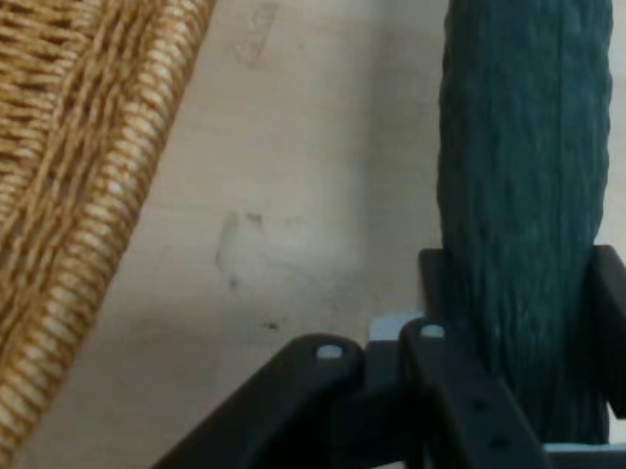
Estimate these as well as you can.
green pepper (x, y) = not in view
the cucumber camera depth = 0.18 meters
